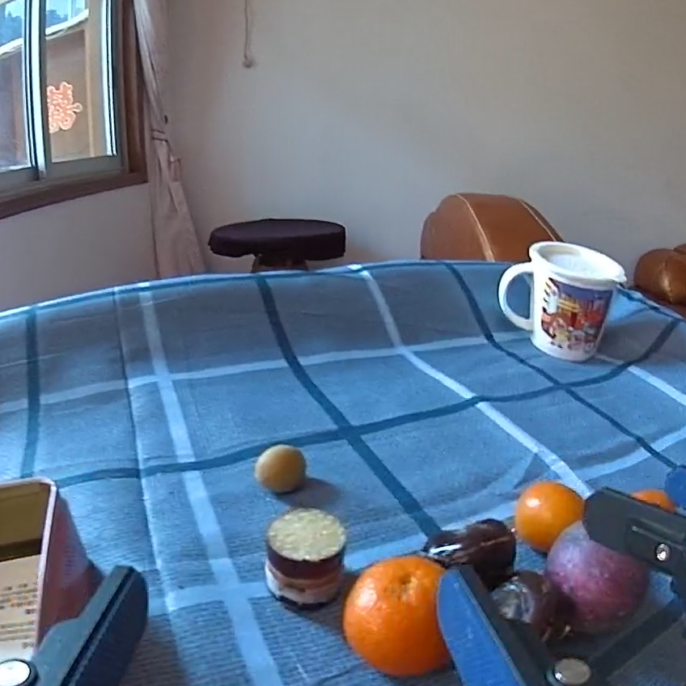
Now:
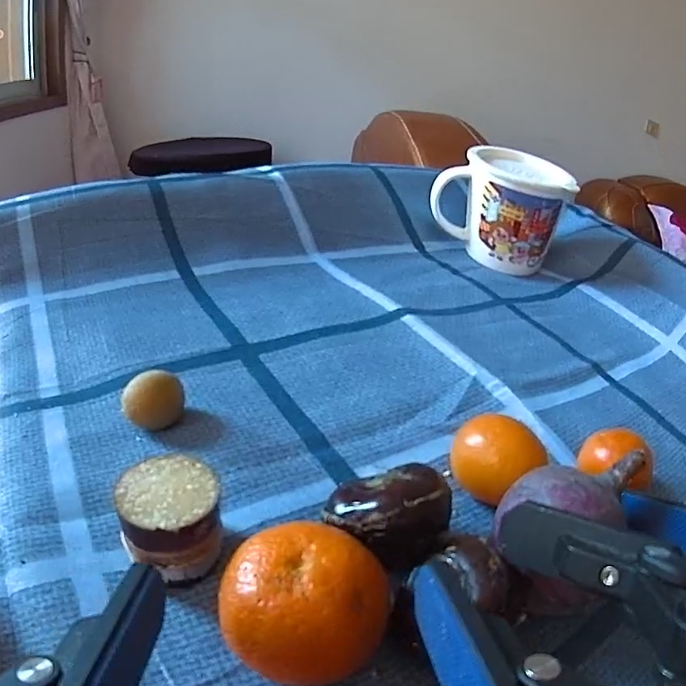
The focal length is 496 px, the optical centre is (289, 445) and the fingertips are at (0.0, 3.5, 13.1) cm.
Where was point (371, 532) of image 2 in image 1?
[457, 564]
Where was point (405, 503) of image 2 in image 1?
[482, 544]
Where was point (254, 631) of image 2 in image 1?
[372, 635]
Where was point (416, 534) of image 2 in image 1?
[488, 568]
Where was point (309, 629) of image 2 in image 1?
[413, 633]
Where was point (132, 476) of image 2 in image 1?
[280, 523]
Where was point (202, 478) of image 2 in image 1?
[333, 526]
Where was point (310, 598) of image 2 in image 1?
[414, 609]
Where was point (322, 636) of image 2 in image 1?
[422, 638]
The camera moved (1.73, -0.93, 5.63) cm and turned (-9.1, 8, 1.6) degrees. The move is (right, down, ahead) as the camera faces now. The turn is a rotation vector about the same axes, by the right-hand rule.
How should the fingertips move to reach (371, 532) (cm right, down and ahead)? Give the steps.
Match in image 1: (457, 564)
Lens distortion: too large to triangulate
Depth ≈ 14.1 cm
Right of the camera = (x - centre x) × depth / focal length = (371 - 289) × 14.1 / 496 = 2.3 cm
Down from the camera = (y - centre y) × depth / focal length = (532 - 445) × 14.1 / 496 = 2.5 cm
From the fingertips = (right, down, depth) - fingertips = (2.3, 2.5, 14.1) - (0.0, 3.5, 13.1) = (2.3, -1.0, 1.0) cm
Would the fingertips close on that exact spot? maybe
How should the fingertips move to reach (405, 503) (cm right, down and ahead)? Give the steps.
Match in image 1: (482, 544)
Lens distortion: too large to triangulate
Depth ≈ 14.2 cm
Right of the camera = (x - centre x) × depth / focal length = (405 - 289) × 14.2 / 496 = 3.3 cm
Down from the camera = (y - centre y) × depth / focal length = (503 - 445) × 14.2 / 496 = 1.7 cm
From the fingertips = (right, down, depth) - fingertips = (3.3, 1.7, 14.2) - (0.0, 3.5, 13.1) = (3.3, -1.8, 1.1) cm
Would the fingertips close on that exact spot? no
